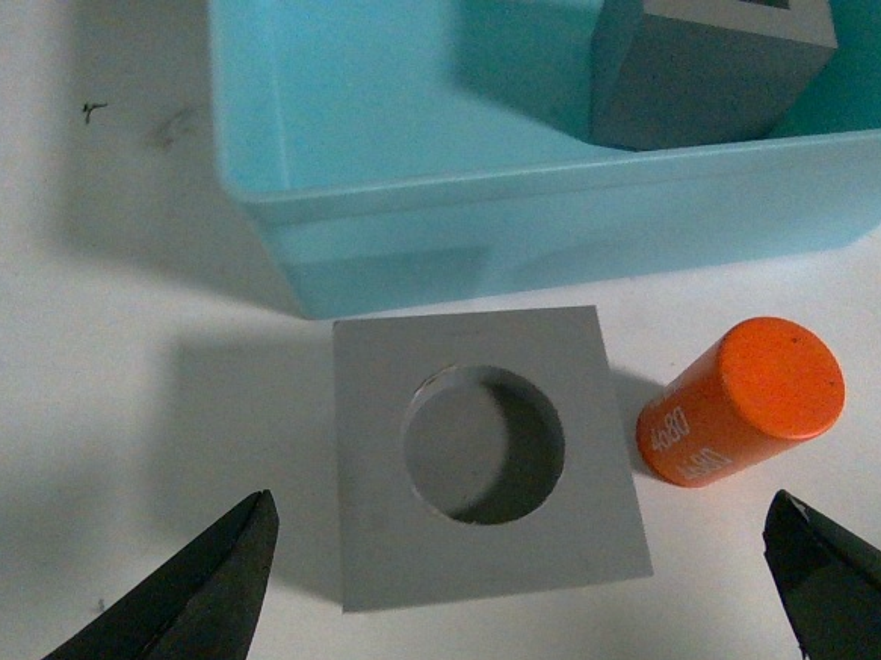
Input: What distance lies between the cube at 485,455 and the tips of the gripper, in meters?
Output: The gap is 0.10 m.
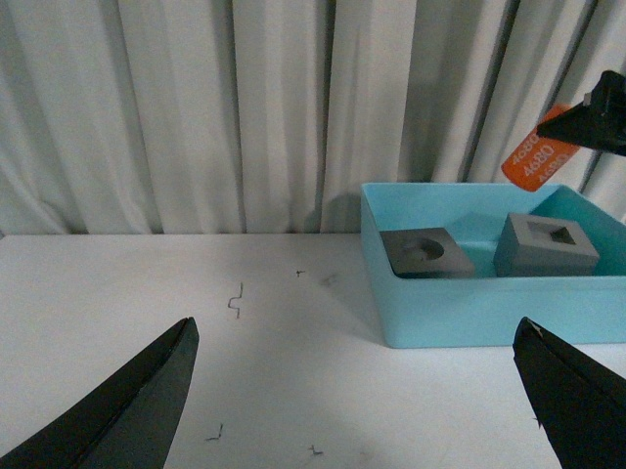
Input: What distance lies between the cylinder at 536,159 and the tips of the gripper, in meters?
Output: The gap is 0.31 m.
